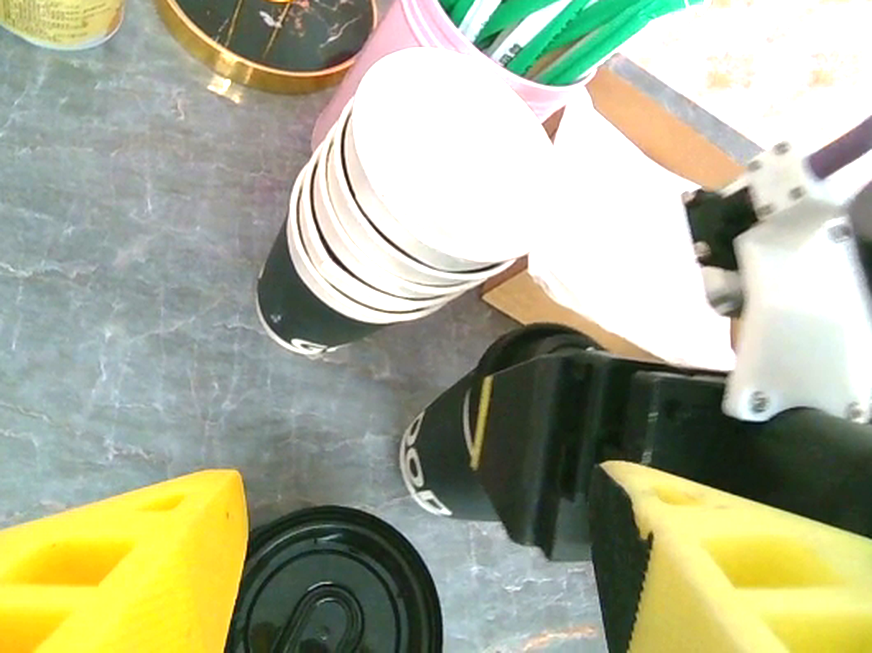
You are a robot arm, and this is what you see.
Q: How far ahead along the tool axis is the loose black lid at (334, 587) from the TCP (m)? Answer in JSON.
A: {"value_m": 0.107}
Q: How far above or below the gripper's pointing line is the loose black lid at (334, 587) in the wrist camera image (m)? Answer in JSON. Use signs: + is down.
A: {"down_m": 0.161}
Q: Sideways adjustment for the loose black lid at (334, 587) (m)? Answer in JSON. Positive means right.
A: {"right_m": -0.032}
